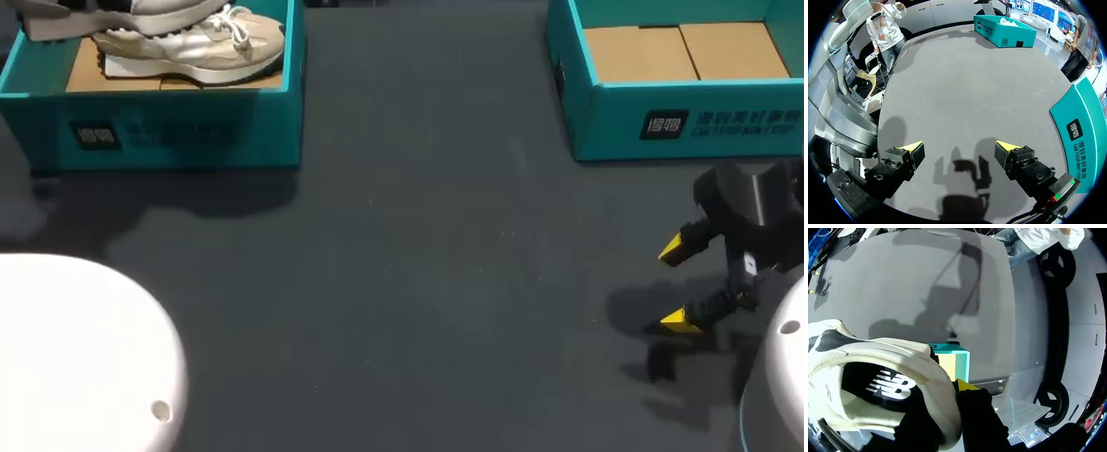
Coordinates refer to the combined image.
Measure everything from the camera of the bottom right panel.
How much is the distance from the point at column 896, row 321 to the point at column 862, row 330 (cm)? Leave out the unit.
17.1
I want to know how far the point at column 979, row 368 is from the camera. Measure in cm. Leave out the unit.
44.7
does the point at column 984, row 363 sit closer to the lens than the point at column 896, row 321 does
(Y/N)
N
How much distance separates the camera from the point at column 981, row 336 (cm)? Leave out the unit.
43.5
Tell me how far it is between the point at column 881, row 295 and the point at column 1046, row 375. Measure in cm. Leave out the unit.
273.5
